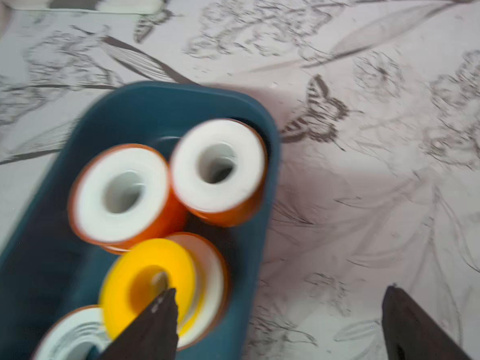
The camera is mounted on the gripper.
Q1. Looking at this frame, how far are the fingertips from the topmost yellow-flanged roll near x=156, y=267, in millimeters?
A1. Approx. 118 millimeters

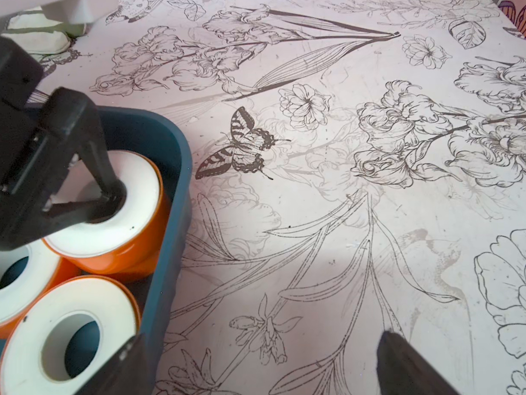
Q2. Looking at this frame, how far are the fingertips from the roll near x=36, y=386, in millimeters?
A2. Approx. 133 millimeters

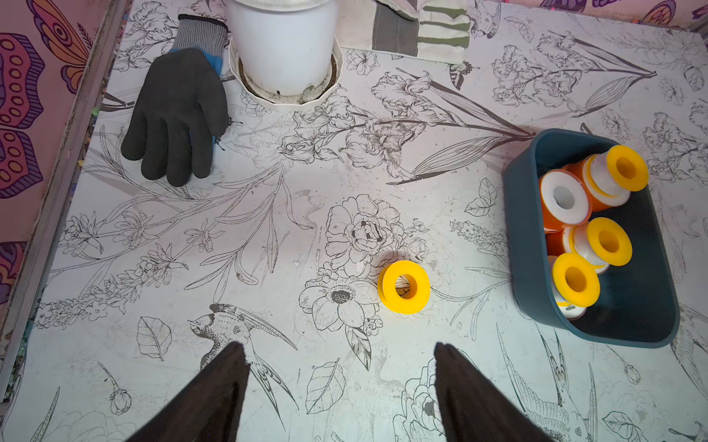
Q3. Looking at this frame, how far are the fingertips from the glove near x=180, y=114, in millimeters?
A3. Approx. 349 millimeters

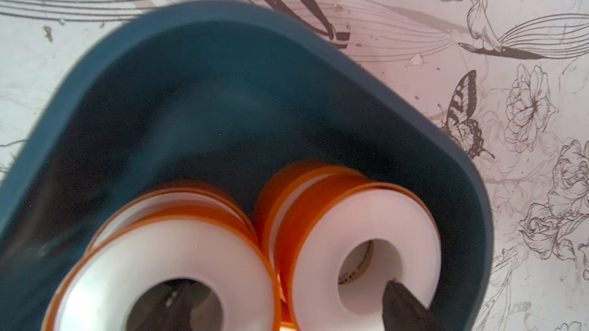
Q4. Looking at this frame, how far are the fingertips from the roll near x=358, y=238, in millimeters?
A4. Approx. 34 millimeters

